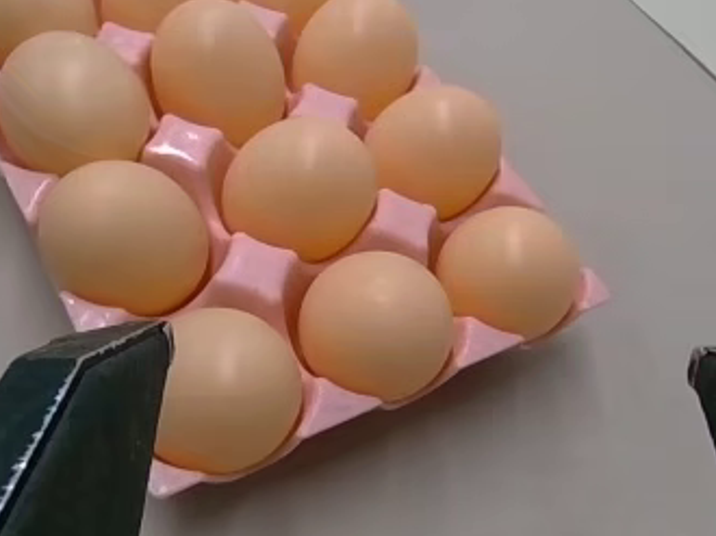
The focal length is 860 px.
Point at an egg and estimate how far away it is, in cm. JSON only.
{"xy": [231, 400], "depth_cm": 18.9}
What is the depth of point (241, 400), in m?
0.190
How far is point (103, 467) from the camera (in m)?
0.076
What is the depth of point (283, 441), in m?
0.197
